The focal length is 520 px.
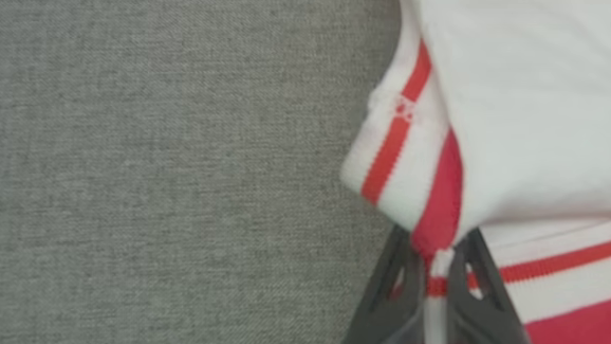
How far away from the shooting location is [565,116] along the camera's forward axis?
12.3cm

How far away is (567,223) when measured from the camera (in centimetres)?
12.4

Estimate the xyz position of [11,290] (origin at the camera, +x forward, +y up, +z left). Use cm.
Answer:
(15.8, -3.3, 8.0)

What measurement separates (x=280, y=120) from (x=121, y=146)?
48 mm

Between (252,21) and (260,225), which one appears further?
(252,21)

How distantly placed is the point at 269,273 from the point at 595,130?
99mm

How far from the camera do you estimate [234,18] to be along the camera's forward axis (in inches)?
7.21

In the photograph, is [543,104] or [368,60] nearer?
[543,104]

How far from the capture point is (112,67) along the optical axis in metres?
0.180

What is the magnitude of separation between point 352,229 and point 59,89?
0.101 meters

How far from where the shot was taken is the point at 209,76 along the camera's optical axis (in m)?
0.176

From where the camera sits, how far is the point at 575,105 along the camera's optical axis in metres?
0.125

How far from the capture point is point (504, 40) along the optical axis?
0.133 meters

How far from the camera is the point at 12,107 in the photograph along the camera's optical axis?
178 mm

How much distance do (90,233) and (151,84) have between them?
4.9 cm

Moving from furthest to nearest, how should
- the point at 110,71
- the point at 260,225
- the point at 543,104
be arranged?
the point at 110,71 > the point at 260,225 > the point at 543,104

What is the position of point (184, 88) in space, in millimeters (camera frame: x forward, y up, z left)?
(175, 26, 37)

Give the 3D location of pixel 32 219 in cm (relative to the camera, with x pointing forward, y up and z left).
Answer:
(16.4, -1.4, 7.7)

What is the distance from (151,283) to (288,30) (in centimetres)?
9.1

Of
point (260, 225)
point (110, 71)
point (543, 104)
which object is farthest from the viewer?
point (110, 71)

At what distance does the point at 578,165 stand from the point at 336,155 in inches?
2.86

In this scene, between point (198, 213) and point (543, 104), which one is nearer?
point (543, 104)

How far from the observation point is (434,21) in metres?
0.133
